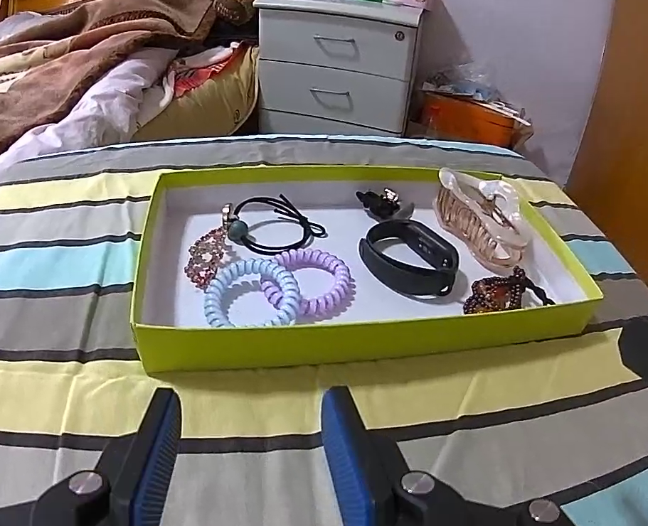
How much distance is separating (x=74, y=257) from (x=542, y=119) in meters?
1.499

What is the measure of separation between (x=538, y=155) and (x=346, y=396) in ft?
5.106

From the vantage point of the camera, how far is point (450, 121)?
1209mm

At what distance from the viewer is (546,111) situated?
1303mm

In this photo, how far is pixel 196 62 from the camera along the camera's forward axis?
955 mm

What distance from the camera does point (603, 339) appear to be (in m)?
0.257

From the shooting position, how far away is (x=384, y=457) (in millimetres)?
88

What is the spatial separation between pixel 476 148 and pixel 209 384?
1.327ft

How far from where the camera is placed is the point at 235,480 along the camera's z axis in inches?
6.47

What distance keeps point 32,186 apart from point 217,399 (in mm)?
279

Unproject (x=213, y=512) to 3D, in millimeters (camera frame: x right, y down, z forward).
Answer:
(-41, 100, 151)

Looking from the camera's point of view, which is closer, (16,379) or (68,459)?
(68,459)

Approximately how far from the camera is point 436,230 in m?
0.324

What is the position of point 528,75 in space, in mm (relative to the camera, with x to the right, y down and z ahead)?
(703, -620, 1255)

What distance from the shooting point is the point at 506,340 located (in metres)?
0.237

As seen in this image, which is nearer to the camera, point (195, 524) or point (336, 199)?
point (195, 524)

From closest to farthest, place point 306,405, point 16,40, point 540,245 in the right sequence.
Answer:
point 306,405 → point 540,245 → point 16,40

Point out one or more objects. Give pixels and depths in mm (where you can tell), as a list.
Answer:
- pale blue coil hair tie (250, 291)
- lime-green tray (355, 342): 208 mm
- small black clip (379, 202): 315 mm
- bead (280, 222): 305 mm
- striped tablecloth (29, 325): 208 mm
- black fitness band (409, 259)
